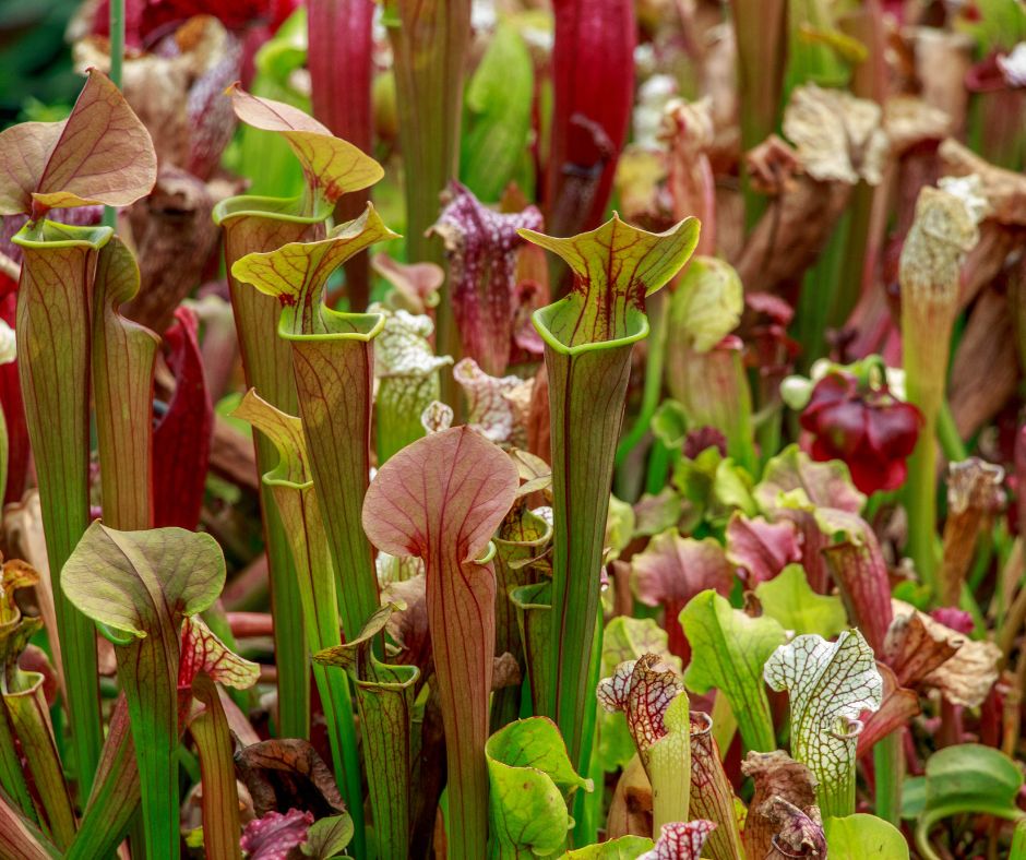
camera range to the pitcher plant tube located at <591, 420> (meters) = 1.33
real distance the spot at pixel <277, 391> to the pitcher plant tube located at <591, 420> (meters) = 0.32
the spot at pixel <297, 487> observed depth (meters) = 1.41
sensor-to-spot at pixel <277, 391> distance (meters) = 1.51
